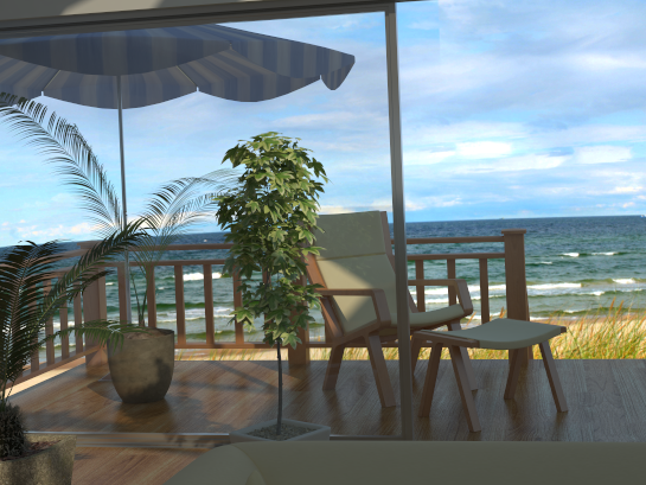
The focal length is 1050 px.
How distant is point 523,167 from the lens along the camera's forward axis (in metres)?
10.9

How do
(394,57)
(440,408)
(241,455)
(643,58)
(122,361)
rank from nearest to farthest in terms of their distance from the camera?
(241,455) < (394,57) < (122,361) < (440,408) < (643,58)

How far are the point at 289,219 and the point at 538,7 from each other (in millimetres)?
7362

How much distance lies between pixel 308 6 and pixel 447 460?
284 cm

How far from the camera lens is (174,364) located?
4.91 meters

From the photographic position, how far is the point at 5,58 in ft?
16.3

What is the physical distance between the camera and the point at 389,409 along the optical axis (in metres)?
4.71

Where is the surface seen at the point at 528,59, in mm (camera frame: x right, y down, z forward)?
(2131, -1896, 10810)

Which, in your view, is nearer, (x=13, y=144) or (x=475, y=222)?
(x=13, y=144)

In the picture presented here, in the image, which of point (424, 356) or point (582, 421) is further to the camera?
point (424, 356)

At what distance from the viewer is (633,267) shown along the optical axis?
424 inches

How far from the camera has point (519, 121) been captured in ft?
35.7

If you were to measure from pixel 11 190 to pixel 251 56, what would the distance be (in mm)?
1340

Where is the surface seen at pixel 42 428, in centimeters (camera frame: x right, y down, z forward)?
(-134, 88, 508)

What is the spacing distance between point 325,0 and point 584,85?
6.77 metres

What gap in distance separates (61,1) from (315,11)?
118cm

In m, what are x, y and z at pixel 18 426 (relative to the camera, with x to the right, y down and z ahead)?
(-1.15, 0.69, 4.04)

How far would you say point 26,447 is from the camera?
4.08 m

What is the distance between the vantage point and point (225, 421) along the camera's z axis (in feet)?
16.0

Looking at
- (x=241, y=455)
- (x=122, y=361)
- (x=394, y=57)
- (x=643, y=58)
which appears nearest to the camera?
(x=241, y=455)

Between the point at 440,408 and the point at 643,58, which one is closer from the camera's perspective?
the point at 440,408

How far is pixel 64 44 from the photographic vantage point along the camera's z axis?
193 inches

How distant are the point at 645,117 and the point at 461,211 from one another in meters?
2.09
